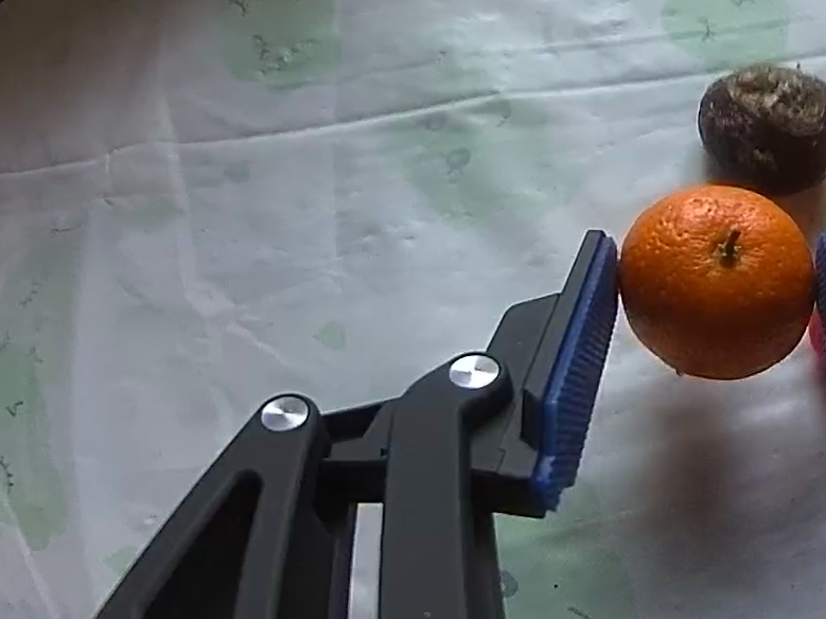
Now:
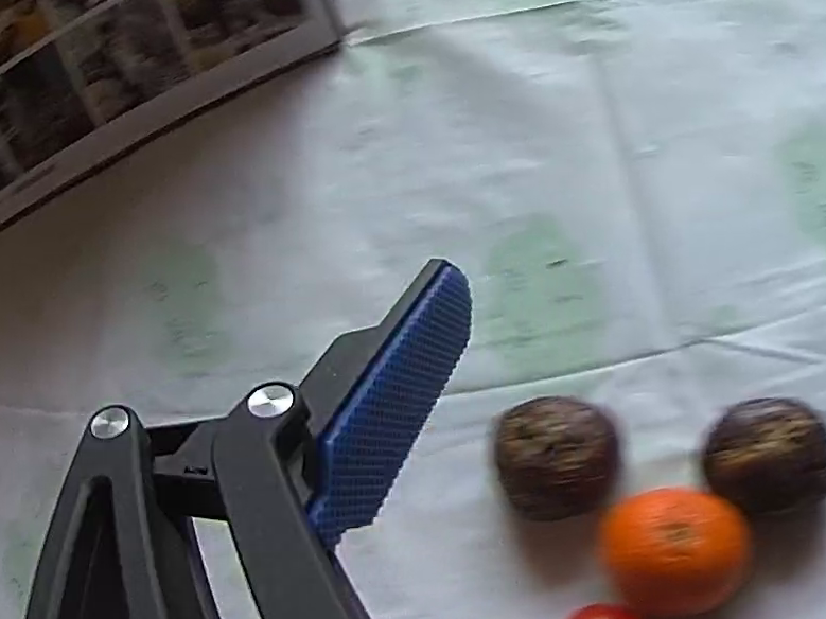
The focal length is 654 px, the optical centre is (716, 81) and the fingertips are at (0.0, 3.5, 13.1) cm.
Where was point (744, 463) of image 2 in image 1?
out of view
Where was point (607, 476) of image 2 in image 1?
out of view
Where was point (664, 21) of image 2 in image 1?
out of view
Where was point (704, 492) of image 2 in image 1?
out of view
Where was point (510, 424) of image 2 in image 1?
[735, 81]
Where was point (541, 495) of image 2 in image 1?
[780, 150]
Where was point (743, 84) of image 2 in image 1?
out of view
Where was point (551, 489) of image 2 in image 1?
[787, 145]
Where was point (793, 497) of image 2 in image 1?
out of view
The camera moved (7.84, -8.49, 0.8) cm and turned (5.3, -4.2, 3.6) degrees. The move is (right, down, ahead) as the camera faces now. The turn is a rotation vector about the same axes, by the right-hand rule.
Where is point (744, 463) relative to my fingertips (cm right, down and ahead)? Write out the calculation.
In image 1: out of view, so can't triangulate
Estimated depth ≈ 16.1 cm
Right of the camera ≈ 0.8 cm
Down from the camera ≈ 10.7 cm
Offset = (right, down, depth) - fingertips = (0.8, 10.7, 16.1) - (0.0, 3.5, 13.1) = (0.8, 7.2, 3.0) cm
Would closing now pinch that exact spot? no
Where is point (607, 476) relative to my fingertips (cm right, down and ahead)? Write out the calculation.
In image 1: out of view, so can't triangulate
Estimated depth ≈ 16.0 cm
Right of the camera ≈ -3.1 cm
Down from the camera ≈ 11.3 cm
Offset = (right, down, depth) - fingertips = (-3.1, 11.3, 16.0) - (0.0, 3.5, 13.1) = (-3.1, 7.8, 2.9) cm
Would closing now pinch that exact spot? no
